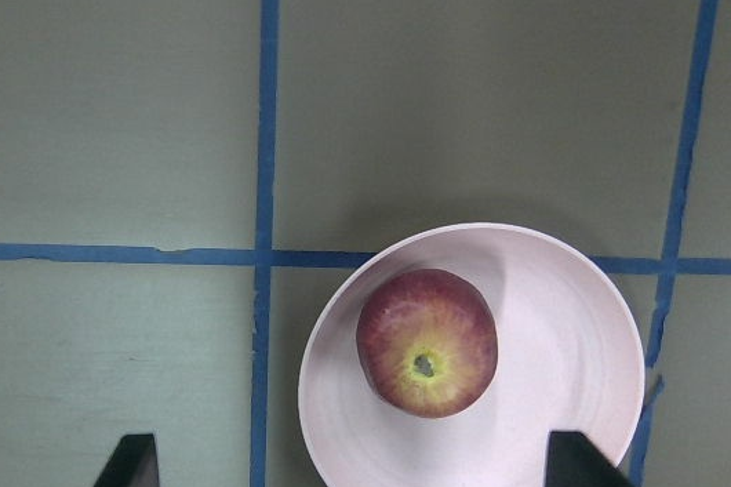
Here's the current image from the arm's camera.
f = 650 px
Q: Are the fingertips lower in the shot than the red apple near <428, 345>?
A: yes
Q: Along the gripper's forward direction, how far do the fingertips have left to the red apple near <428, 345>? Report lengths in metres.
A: about 0.16m
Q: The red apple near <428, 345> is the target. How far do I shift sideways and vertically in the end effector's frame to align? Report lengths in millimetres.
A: right: 46mm; down: 20mm
